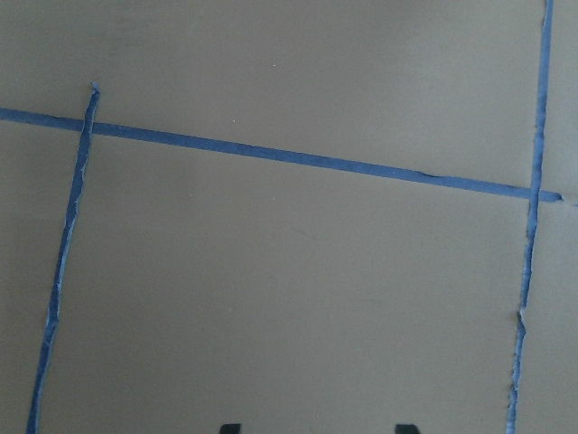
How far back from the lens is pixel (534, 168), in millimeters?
I'd estimate 388mm.
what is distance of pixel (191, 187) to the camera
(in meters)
Estimated at 0.358m.
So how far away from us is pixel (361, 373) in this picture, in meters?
0.361m, roughly.
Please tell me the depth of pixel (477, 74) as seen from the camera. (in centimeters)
It's about 38.8cm away.
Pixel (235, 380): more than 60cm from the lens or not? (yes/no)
no
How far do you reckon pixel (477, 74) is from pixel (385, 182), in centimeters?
Somewhere around 13.5cm.
